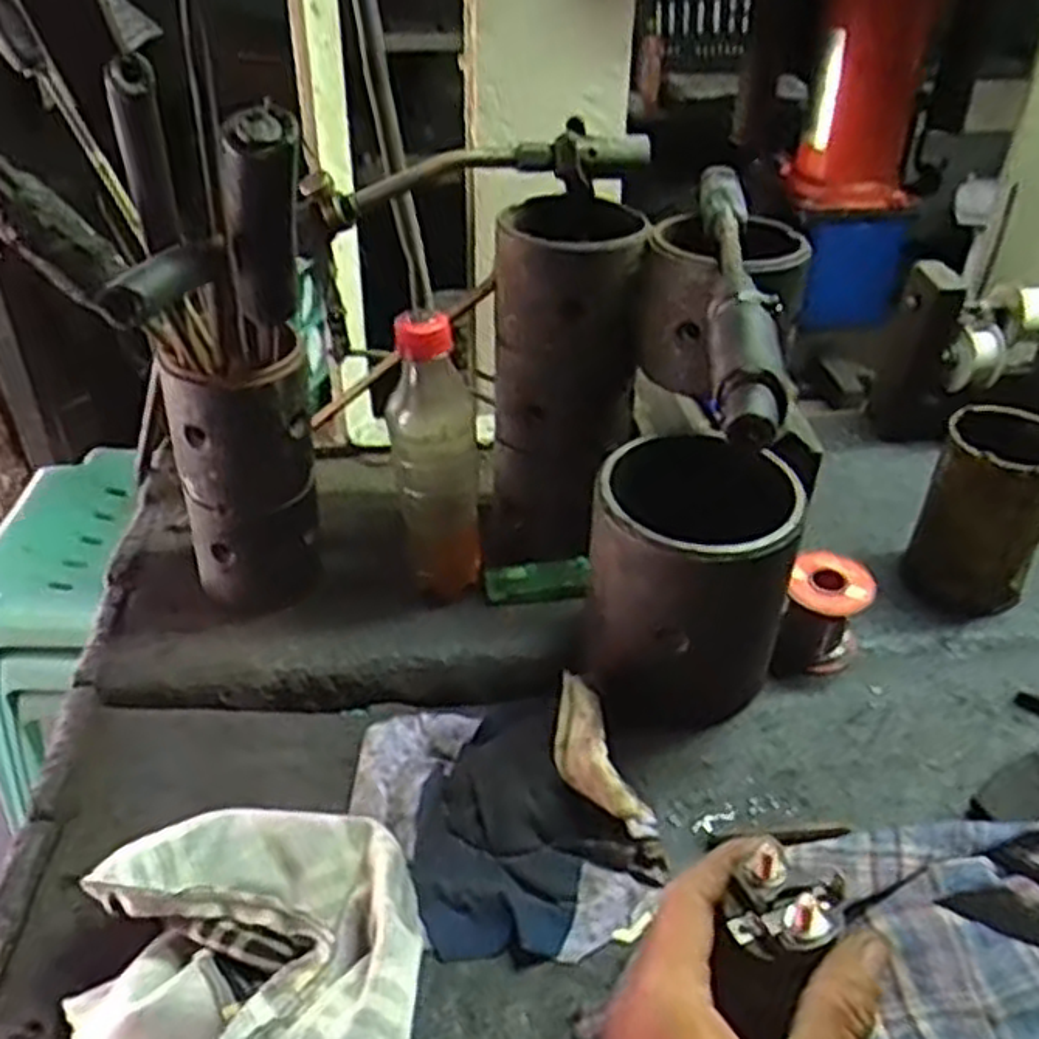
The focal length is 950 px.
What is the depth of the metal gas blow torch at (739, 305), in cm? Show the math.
Endpoints: (730, 167), (758, 447)
Physical size ~ 13.6 cm
Size in the image = sqrt((758 - 730)**2 + (447 - 167)**2) = 281 px
Depth = focal length * physical size / size in the image = 950 * 13.6 / 281 = 46.0 cm
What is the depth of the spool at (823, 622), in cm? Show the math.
Endpoints: (826, 550), (794, 677)
Physical size ~ 7.8 cm
Size in the image = sqrt((826 - 794)**2 + (677 - 550)**2) = 131 px
Depth = focal length * physical size / size in the image = 950 * 7.8 / 131 = 56.6 cm
